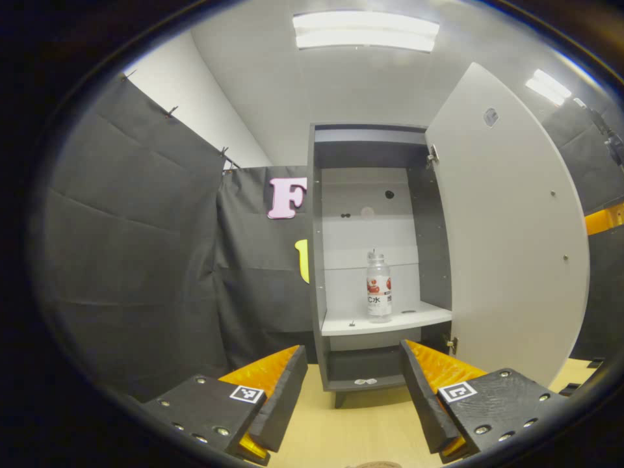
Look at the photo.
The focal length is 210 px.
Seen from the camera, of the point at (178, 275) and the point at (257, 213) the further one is the point at (257, 213).
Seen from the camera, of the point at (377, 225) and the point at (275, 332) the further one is the point at (275, 332).
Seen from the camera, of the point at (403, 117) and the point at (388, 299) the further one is the point at (403, 117).
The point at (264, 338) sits 106.6 centimeters from the camera.
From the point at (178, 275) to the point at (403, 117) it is 299.8 centimeters.
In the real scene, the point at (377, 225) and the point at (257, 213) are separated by 85.6 centimeters, point to point.
